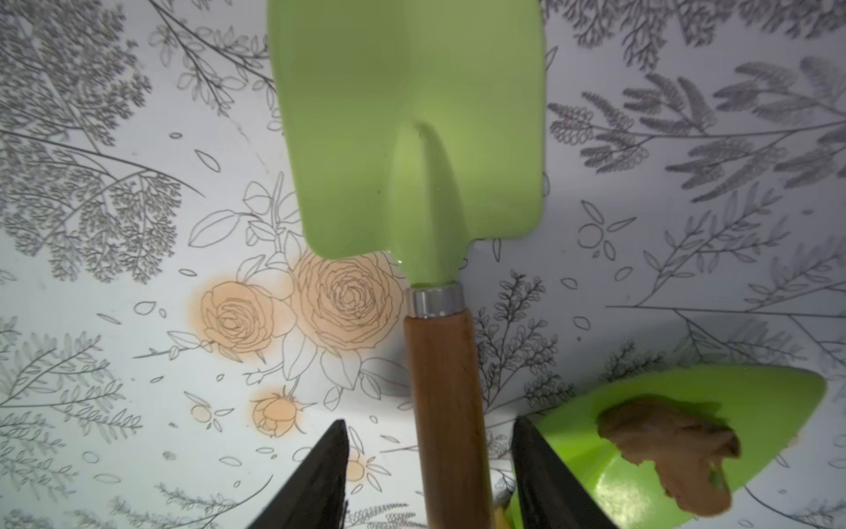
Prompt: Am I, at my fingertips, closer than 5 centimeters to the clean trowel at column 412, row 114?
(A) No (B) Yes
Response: (A) No

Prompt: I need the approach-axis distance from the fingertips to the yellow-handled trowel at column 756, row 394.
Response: 0.6 centimeters.

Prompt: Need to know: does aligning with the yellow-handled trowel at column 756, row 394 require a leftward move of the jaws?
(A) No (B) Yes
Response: (A) No

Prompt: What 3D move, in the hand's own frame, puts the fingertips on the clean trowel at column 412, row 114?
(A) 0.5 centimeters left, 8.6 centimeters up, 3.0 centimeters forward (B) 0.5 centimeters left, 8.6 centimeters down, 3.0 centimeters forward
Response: (A) 0.5 centimeters left, 8.6 centimeters up, 3.0 centimeters forward

